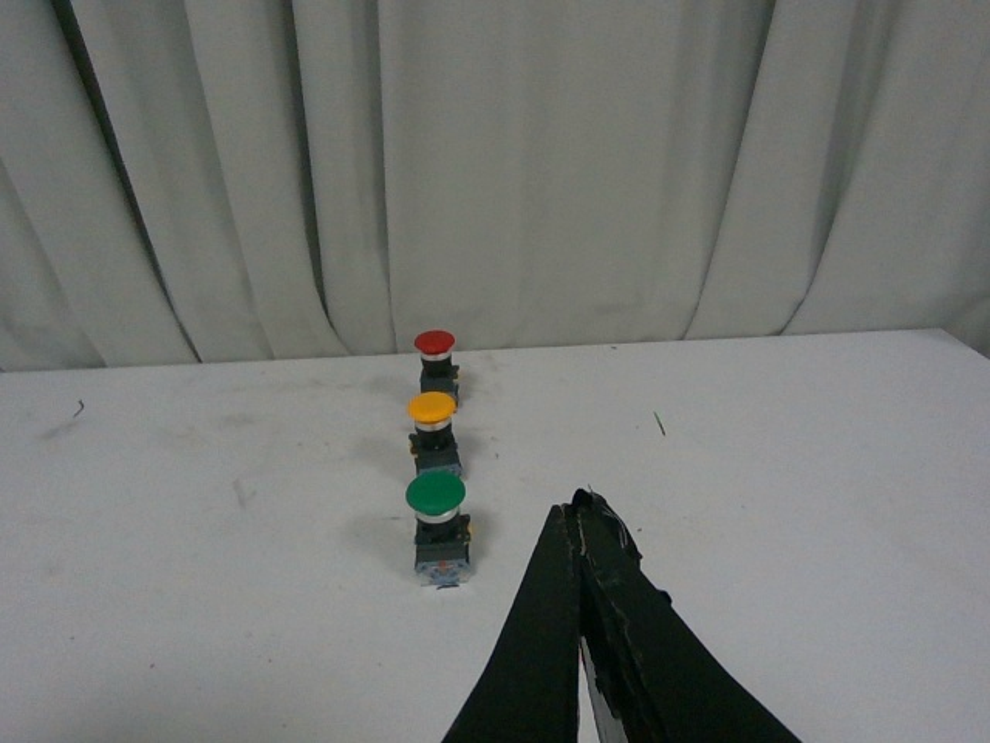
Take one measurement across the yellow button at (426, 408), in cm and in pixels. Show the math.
True size ≈ 3.6 cm
Edges: (409, 408), (455, 408)
Size in pixels = 455 - 409 = 46 px
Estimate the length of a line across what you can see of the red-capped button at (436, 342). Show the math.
True size ≈ 3.6 cm
Edges: (415, 342), (454, 342)
Size in pixels = 454 - 415 = 39 px
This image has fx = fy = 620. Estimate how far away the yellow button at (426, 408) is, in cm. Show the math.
Distance = focal length × true size / size in pixels = 620 × 3.6 / 46 = 48.5 cm
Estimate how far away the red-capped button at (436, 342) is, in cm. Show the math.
Distance = focal length × true size / size in pixels = 620 × 3.6 / 39 = 57.2 cm
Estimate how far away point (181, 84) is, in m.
0.527
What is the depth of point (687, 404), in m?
0.602
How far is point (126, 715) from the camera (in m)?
0.349
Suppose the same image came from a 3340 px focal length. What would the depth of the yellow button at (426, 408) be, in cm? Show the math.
Distance = focal length × true size / size in pixels = 3340 × 3.6 / 46 = 261.4 cm
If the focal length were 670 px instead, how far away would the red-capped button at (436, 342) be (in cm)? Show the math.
Distance = focal length × true size / size in pixels = 670 × 3.6 / 39 = 61.8 cm
